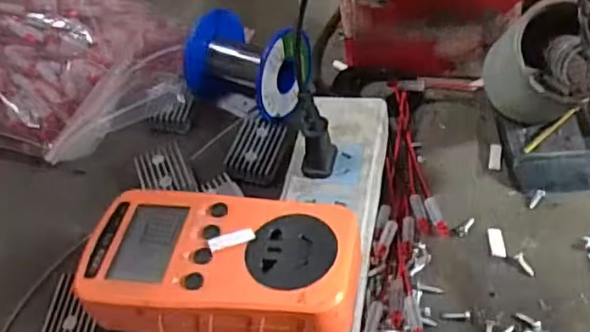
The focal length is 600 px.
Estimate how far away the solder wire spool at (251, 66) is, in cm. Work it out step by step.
Edges: (186, 40), (310, 80)
Physical size ≈ 9.4 cm
Size in the image = √((310 - 186)² + (80 - 40)²) = 130 px
Depth = focal length × physical size / size in the image = 600 × 9.4 / 130 = 43.4 cm
